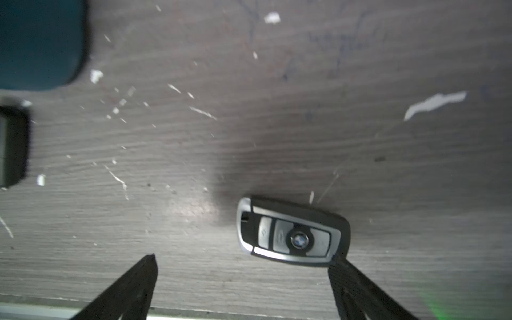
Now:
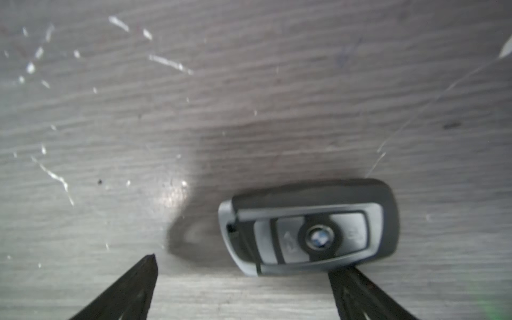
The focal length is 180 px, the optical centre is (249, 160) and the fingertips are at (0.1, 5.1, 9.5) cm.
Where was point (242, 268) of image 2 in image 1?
[244, 246]
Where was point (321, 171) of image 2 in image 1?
[297, 185]
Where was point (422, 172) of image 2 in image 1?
[364, 189]
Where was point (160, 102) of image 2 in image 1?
[194, 135]
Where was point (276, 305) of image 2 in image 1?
[266, 284]
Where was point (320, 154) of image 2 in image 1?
[296, 173]
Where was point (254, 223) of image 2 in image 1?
[262, 217]
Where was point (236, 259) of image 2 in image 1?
[241, 239]
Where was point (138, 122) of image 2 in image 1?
[179, 147]
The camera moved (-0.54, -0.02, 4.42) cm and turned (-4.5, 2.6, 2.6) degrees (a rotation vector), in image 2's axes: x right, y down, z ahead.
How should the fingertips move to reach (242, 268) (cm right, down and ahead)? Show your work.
Same point in image 1: (244, 246)
Lens distortion: small
Corrected for the turn = (244, 246) rotated by (4.5, -2.6, -2.6) degrees = (240, 230)
Disparity in y = 230 - 268 = -38 px
Pixels from centre = 230 - 160 = 70 px
Depth = (focal length * move down - pixels from centre * move ahead) / disparity = (180 * (-0.02) - 70 * 4.42) / (-38) = (-3.6 - 309.4) / (-38) = -313 / (-38) = 8.2 cm
Right of the camera ~ -0.3 cm
Down from the camera ~ 4.6 cm
Offset = (right, down, depth) - fingertips = (-0.3, 4.6, 8.2) - (0.1, 5.1, 9.5) = (-0.4, -0.5, -1.3) cm
Between the fingers? yes
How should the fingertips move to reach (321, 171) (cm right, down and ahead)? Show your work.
Same point in image 1: (297, 185)
Lens distortion: small
Corrected for the turn = (297, 185) rotated by (4.5, -2.6, -2.6) degrees = (289, 169)
Disparity in x = 289 - 321 = -32 px
Pixels from centre = 289 - 249 = 40 px
Depth = (focal length * move right - pixels from centre * move ahead) / disparity = (180 * (-0.54) - 40 * 4.42) / (-32) = (-97.2 - 176.8) / (-32) = -274 / (-32) = 8.6 cm
Right of the camera = (x - centre x) * depth / focal length = (321 - 249) * 8.6 / 180 = 3.4 cm
Down from the camera = (y - centre y) * depth / focal length = (171 - 160) * 8.6 / 180 = 0.5 cm
Offset = (right, down, depth) - fingertips = (3.4, 0.5, 8.6) - (0.1, 5.1, 9.5) = (3.3, -4.6, -0.9) cm
Between the fingers? no
